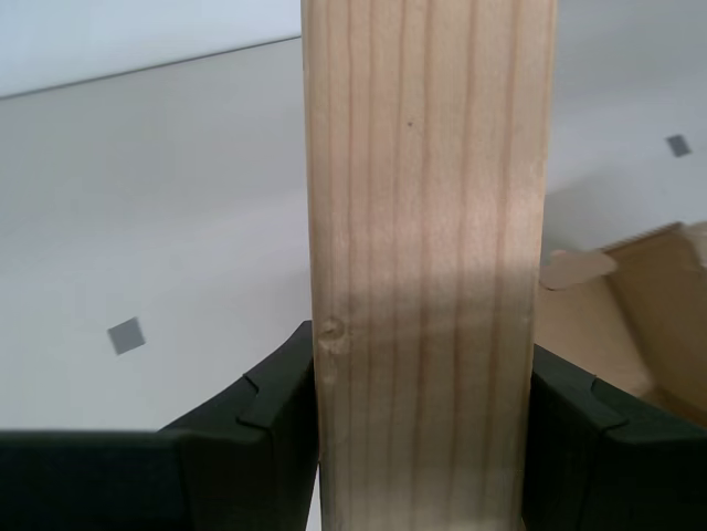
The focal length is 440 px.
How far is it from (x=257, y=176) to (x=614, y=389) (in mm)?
370

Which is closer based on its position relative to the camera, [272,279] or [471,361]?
[471,361]

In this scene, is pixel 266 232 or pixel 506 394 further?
pixel 266 232

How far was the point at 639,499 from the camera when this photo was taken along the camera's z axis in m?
0.052

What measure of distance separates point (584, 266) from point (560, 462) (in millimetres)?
271

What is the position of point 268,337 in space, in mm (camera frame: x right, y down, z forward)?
(-78, 56, 369)

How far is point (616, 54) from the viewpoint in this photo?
51.0cm

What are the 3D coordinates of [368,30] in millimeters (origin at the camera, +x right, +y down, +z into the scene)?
(1, -36, 63)

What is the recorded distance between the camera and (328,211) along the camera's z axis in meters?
0.068

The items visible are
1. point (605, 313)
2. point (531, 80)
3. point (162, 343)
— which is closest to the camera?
point (531, 80)

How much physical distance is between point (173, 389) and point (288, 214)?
176 mm

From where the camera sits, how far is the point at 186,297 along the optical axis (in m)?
0.361

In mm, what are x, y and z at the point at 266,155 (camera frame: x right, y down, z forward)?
(-88, -108, 403)

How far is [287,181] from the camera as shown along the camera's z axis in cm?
40.2

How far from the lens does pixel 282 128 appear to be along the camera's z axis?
41.1 cm

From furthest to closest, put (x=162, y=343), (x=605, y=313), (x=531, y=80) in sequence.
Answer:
(x=605, y=313) → (x=162, y=343) → (x=531, y=80)

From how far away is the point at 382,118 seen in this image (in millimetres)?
65

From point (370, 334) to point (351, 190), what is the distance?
0.076ft

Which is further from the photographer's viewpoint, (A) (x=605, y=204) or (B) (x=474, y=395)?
(A) (x=605, y=204)

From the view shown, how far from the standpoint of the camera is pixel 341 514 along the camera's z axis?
77 mm

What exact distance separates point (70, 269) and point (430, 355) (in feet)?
1.213

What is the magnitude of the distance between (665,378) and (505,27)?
457 mm

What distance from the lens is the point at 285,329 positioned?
374mm
